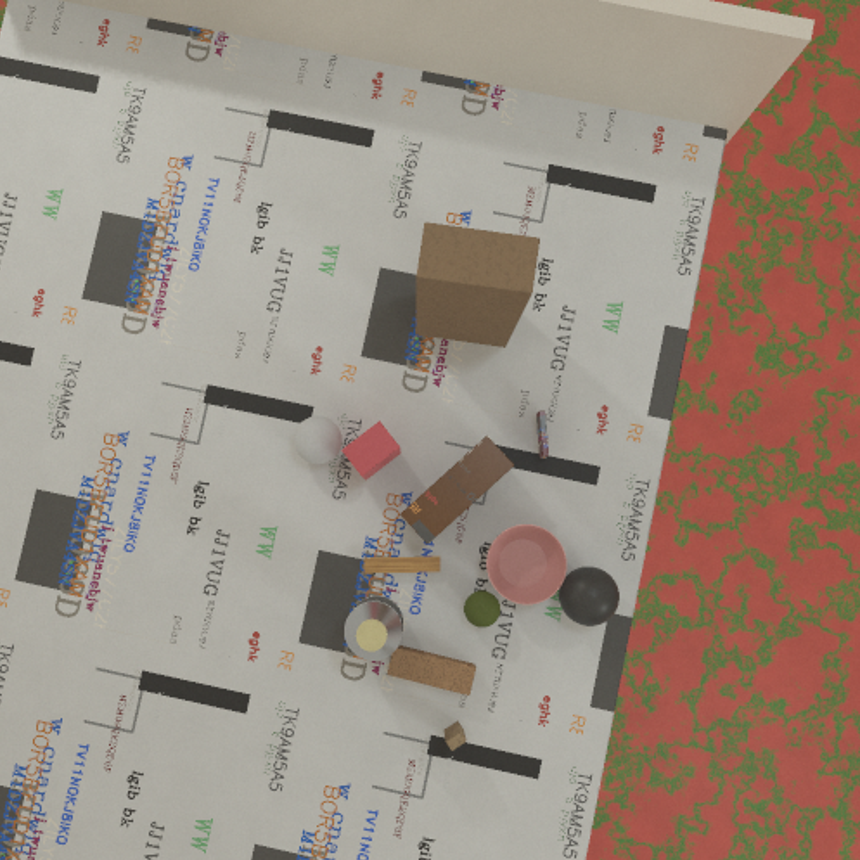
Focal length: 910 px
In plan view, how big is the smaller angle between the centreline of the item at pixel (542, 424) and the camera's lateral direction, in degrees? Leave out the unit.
86
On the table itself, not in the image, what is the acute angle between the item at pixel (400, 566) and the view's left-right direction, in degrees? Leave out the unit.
1
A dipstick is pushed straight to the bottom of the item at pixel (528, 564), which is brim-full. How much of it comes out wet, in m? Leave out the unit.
0.03
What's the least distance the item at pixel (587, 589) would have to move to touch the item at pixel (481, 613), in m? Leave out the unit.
0.06
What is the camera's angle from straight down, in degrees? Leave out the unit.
6
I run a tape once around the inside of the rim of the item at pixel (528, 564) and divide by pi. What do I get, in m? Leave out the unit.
0.08
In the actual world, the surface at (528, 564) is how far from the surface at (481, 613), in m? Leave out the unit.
0.08
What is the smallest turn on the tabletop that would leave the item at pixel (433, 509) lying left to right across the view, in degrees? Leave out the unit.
42
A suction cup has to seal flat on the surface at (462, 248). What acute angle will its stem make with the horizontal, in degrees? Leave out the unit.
90
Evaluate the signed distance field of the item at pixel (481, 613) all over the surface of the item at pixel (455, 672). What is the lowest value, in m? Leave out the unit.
0.04
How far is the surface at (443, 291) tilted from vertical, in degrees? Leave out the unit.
0
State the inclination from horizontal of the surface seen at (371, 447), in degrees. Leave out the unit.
0
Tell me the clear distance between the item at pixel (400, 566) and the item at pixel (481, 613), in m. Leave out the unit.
0.04
